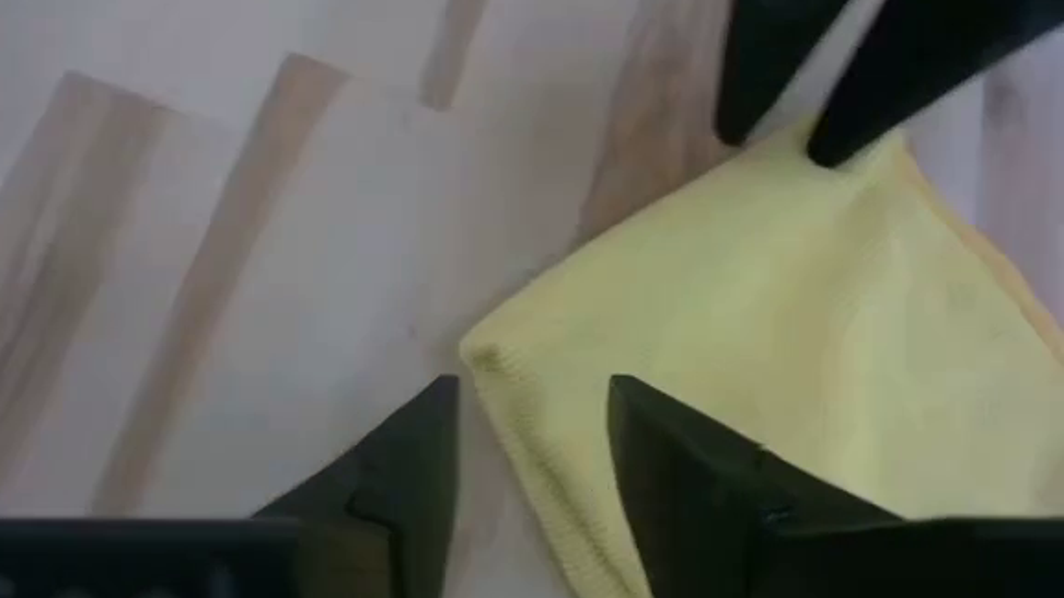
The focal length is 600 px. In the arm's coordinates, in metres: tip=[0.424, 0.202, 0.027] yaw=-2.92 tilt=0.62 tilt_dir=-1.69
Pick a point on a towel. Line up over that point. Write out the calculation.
Towel: at (770, 328)
Going straight down, the gripper lands at: (484, 401)
Offset right in the image: about 0.082 m
Offset up in the image: about 0.020 m
Image right, in the arm's axes = (cos(yaw), sin(yaw)) = (cos(-2.92), sin(-2.92)) = (-0.976, -0.220)
Image up, in the arm's axes = (-sin(yaw), cos(yaw)) = (0.220, -0.976)
Move = offset right * image right + offset up * image up = 0.082 * (-0.976, -0.220) + 0.020 * (0.220, -0.976) = (-0.076, -0.038) m
New position = tip + move = (0.424, 0.202) + (-0.076, -0.038) = (0.348, 0.164) m
Length of the move = sqrt((-0.076)^2 + (-0.038)^2) = 0.085 m
Lined up already (within 0.02 m)? 0.085 >= 0.02, so no
